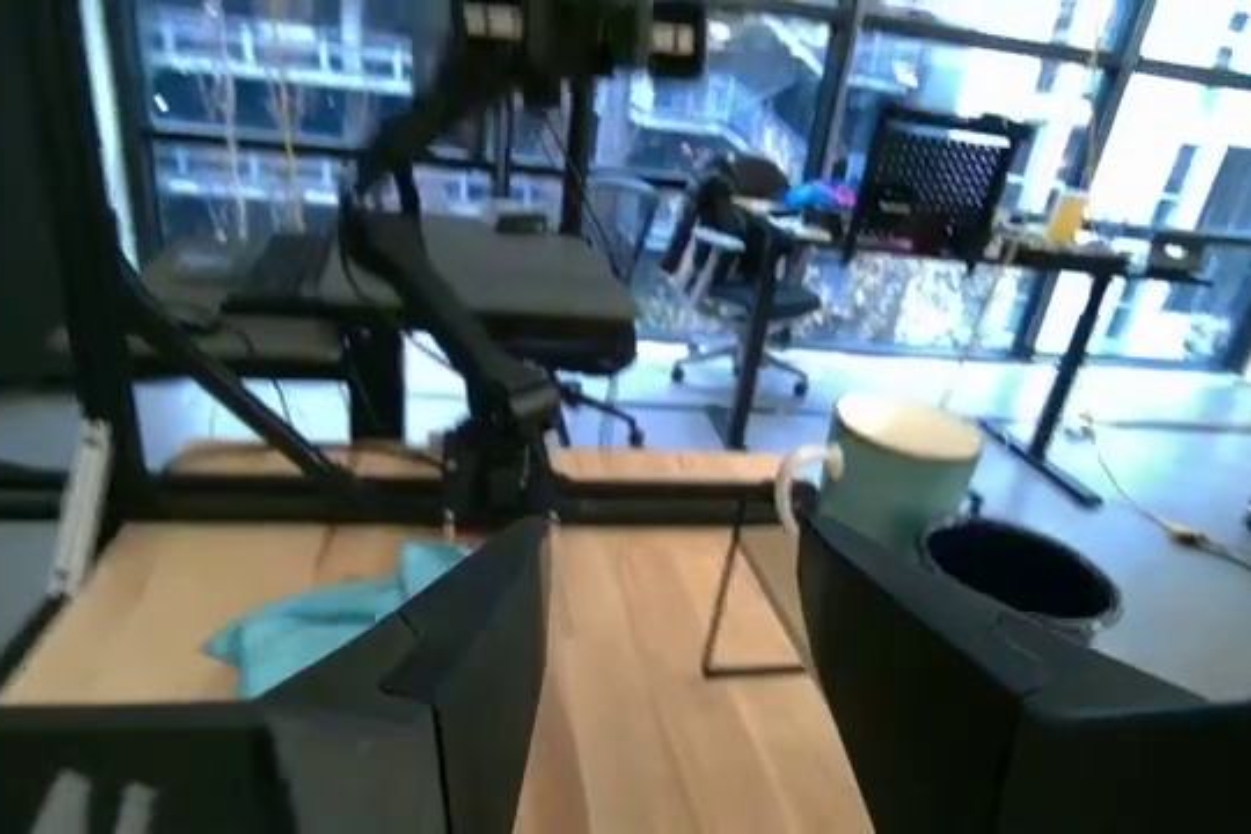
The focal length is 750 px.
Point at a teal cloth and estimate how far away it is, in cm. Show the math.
Location: (276, 640)
Edge pixels: (234, 665), (444, 542)
Span in pixels = sqrt((444 - 234)^2 + (665 - 542)^2) = 243 px
Physical span: about 19.7 cm
Depth = focal length * physical span / span in pixels = 750 * 19.7 / 243 = 60.8 cm
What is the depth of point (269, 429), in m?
0.731
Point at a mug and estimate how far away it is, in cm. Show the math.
Location: (900, 455)
Edge pixels: (789, 456), (966, 489)
Span in pixels = sqrt((966 - 789)^2 + (489 - 456)^2) = 180 px
Physical span: about 10.8 cm
Depth = focal length * physical span / span in pixels = 750 * 10.8 / 180 = 45.0 cm
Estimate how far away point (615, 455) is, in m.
0.986
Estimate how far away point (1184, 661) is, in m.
2.194
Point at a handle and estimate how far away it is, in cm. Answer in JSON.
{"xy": [811, 452], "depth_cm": 48.8}
